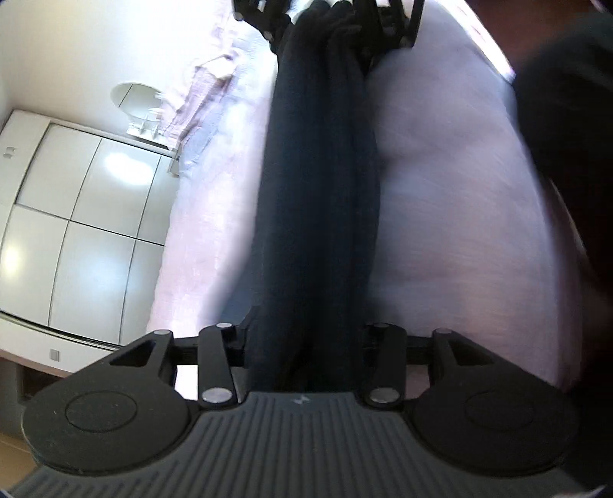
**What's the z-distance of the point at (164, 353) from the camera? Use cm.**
7.9 cm.

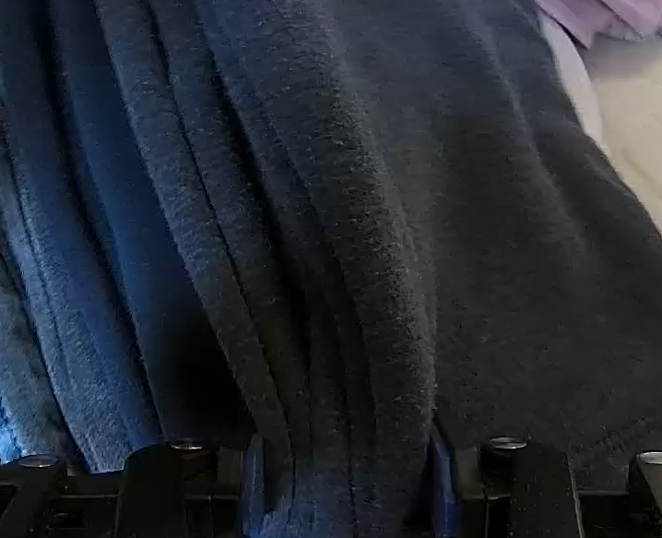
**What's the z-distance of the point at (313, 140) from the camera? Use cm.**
11.1 cm.

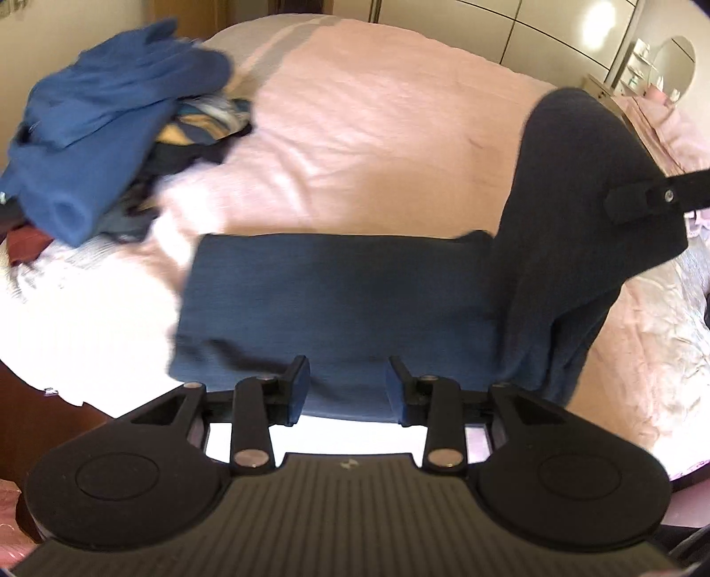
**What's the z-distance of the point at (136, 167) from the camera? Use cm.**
33.1 cm.

